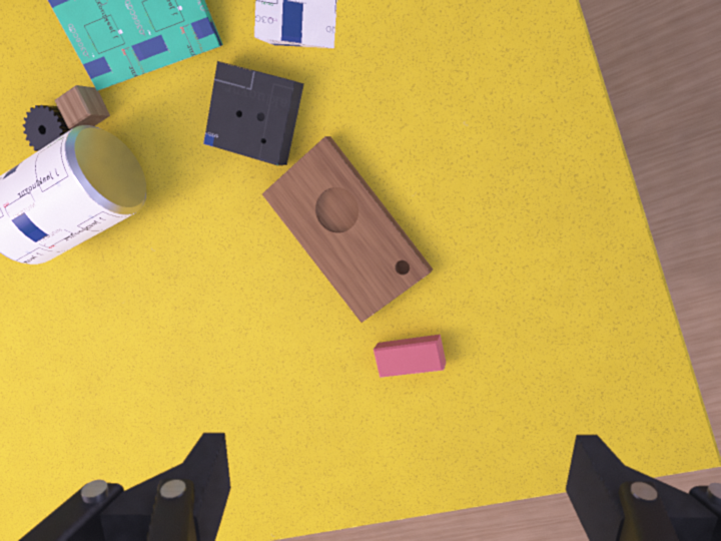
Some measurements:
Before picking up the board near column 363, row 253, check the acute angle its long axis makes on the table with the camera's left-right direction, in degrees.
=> around 51 deg
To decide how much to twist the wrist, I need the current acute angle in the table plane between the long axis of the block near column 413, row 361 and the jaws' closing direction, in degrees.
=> around 14 deg
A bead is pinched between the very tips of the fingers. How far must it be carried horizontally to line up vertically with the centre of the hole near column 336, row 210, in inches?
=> around 4 inches
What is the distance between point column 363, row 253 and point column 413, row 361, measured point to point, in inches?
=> around 3 inches
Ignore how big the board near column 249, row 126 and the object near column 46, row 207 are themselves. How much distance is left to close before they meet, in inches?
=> around 3 inches
